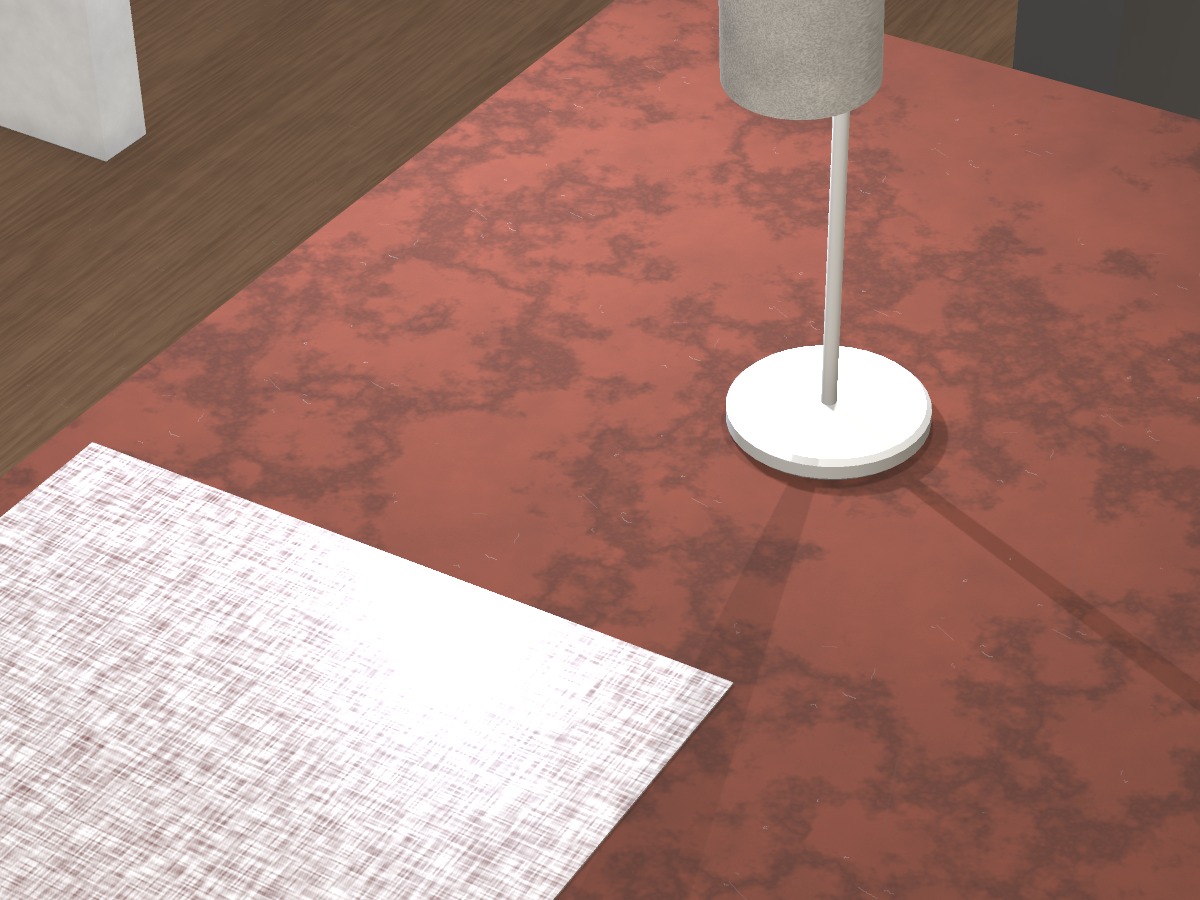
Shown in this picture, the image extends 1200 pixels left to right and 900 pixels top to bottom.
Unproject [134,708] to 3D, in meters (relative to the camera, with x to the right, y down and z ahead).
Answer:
(-0.228, 0.127, 1.397)

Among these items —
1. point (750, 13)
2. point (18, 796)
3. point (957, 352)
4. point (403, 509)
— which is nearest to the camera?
point (750, 13)

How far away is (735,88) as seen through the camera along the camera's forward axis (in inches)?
48.55

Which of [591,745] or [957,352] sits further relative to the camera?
[957,352]

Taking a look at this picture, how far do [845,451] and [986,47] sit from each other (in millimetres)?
1871

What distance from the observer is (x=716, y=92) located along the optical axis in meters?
1.88

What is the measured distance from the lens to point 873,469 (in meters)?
1.54

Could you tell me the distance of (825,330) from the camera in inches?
60.78

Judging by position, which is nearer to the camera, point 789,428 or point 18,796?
point 18,796

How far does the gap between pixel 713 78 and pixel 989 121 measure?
186 millimetres

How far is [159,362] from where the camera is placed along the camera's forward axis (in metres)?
1.64

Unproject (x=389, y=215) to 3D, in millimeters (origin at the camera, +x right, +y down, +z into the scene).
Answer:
(-130, -145, 1761)

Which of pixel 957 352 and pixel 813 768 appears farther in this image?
pixel 957 352

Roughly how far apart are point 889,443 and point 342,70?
1862 millimetres

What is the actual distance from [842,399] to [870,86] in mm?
368

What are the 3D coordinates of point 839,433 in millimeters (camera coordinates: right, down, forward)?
(130, -9, 1550)

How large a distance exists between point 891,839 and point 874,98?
68.8 cm

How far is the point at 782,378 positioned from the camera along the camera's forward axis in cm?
159.2

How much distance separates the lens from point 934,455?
1556 millimetres

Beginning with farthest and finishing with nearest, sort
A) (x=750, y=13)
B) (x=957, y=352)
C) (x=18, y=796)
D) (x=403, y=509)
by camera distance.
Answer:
(x=957, y=352) > (x=403, y=509) > (x=18, y=796) > (x=750, y=13)

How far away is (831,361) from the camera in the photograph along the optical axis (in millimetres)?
1554

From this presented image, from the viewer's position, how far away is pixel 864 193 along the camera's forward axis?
1775 mm

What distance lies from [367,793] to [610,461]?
0.935 ft
